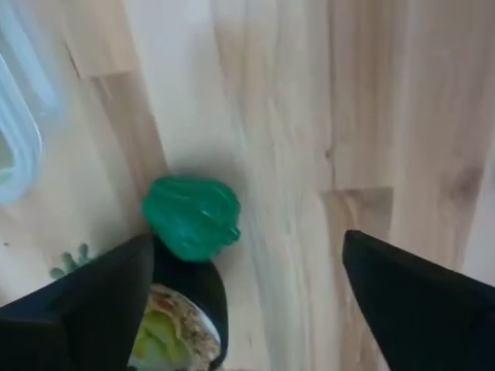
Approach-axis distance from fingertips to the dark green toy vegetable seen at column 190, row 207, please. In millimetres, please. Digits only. 70
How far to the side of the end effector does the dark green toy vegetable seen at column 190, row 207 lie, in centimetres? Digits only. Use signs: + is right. -2.4
